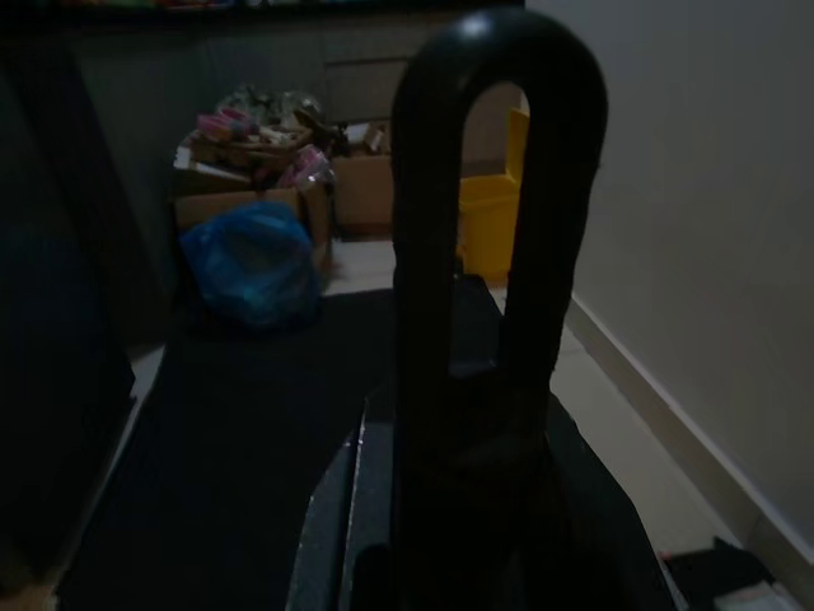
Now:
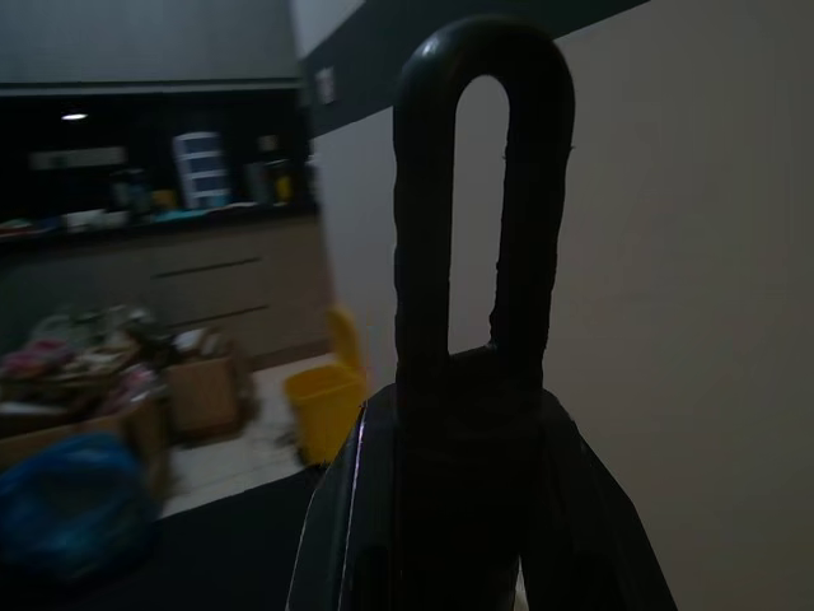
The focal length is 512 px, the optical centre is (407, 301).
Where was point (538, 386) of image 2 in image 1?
on the gripper
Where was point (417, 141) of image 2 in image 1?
on the gripper
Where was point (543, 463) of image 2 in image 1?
on the gripper
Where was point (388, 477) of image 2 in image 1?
on the gripper
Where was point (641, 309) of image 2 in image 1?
out of view
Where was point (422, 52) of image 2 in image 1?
moved
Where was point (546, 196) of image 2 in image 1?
on the gripper
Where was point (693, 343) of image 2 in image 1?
out of view
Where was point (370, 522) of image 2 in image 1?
on the gripper
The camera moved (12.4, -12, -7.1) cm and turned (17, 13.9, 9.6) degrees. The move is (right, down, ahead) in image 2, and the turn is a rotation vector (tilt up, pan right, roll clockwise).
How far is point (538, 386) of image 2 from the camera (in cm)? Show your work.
Same point in image 1: it moves with the camera, so can't triangulate
Depth by eye: about 8.1 cm
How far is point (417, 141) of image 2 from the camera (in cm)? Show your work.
Same point in image 1: it moves with the camera, so can't triangulate
Depth by eye: about 6.6 cm
